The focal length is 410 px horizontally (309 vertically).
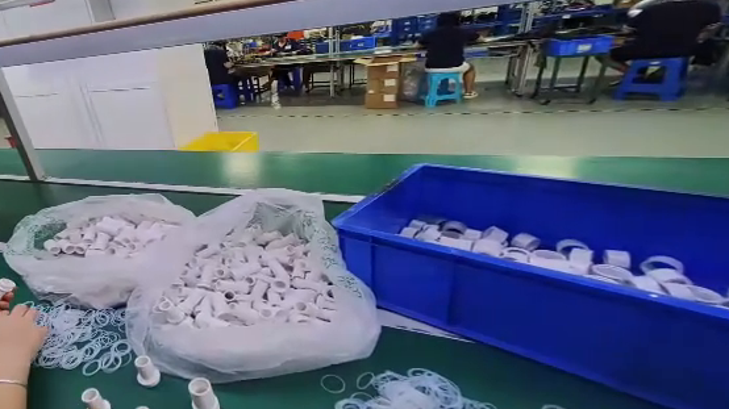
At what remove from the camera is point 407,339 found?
66.4cm

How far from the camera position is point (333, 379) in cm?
56.5

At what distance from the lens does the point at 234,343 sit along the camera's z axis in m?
0.505

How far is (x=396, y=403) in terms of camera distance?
20.10 inches

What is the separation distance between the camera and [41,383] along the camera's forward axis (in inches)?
18.45

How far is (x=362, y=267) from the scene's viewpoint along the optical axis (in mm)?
678

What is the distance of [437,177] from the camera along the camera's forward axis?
91.3cm

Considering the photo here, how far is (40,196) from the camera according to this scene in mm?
1258
